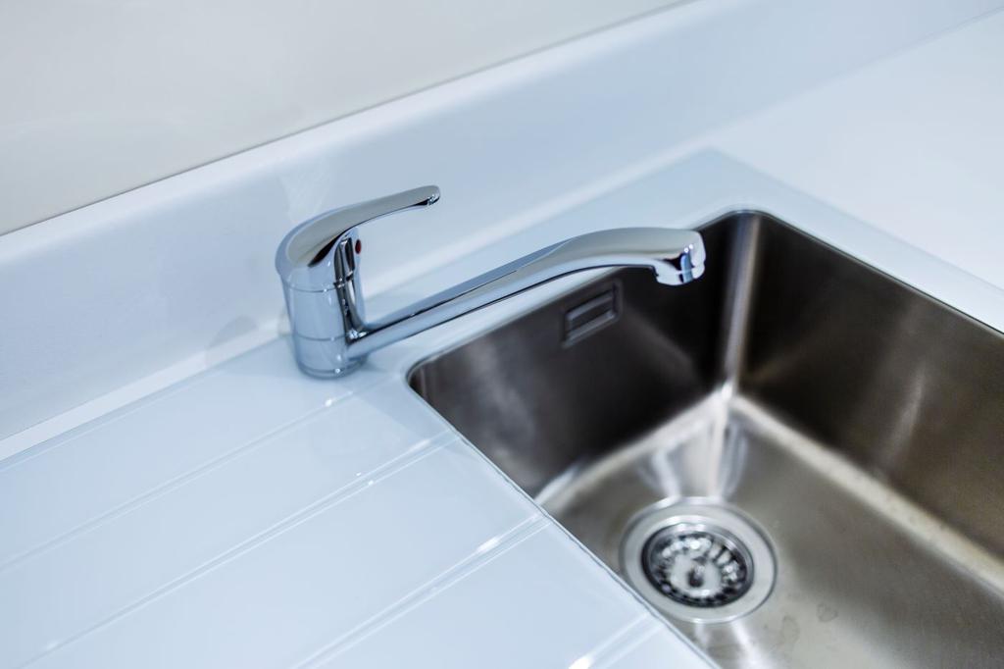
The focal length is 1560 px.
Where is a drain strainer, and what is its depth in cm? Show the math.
Location: (698, 560)
Opposite edges: (624, 542), (772, 581)
Apparent size = sqrt((772 - 624)^2 + (581 - 542)^2) = 153 px
Real size ≈ 11.0 cm
Depth = focal length * real size / apparent size = 1560 * 11.0 / 153 = 112.2 cm
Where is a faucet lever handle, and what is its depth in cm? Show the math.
Location: (344, 222)
Opposite edges: (276, 258), (434, 185)
Apparent size = sqrt((434 - 276)^2 + (258 - 185)^2) = 174 px
Real size ≈ 10.3 cm
Depth = focal length * real size / apparent size = 1560 * 10.3 / 174 = 92.3 cm
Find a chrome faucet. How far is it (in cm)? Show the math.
Location: (341, 300)
Opposite edges: (287, 297), (703, 246)
Apparent size = sqrt((703 - 287)^2 + (297 - 246)^2) = 419 px
Real size ≈ 24.9 cm
Depth = focal length * real size / apparent size = 1560 * 24.9 / 419 = 92.7 cm
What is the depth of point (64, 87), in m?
0.915
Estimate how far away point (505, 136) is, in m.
1.106
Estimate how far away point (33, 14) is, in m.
0.884
